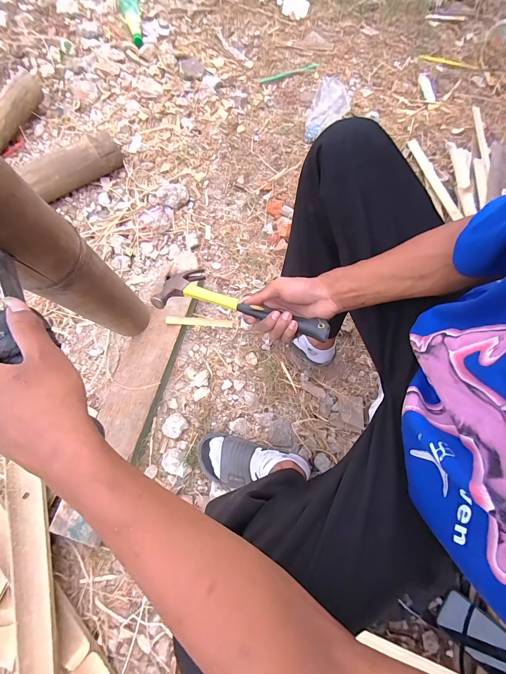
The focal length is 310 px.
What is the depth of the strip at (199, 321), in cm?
77.8
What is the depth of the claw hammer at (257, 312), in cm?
47.5
